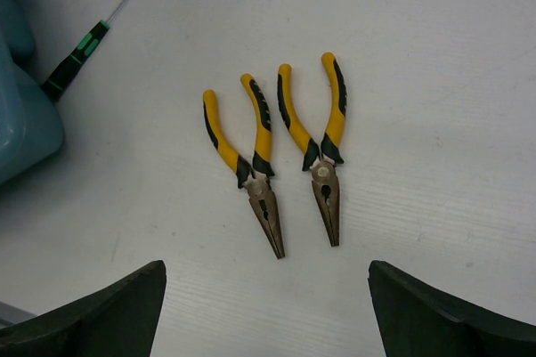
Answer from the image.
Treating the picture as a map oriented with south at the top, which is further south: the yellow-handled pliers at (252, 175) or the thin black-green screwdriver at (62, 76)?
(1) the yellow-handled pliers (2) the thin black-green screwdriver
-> (2)
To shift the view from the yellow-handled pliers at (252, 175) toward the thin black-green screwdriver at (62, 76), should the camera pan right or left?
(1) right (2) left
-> (2)
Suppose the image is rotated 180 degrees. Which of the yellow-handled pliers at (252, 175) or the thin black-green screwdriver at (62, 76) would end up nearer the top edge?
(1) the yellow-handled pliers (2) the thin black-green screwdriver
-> (1)
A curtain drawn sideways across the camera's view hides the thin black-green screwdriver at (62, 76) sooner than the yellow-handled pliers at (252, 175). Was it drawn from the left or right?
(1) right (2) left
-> (2)
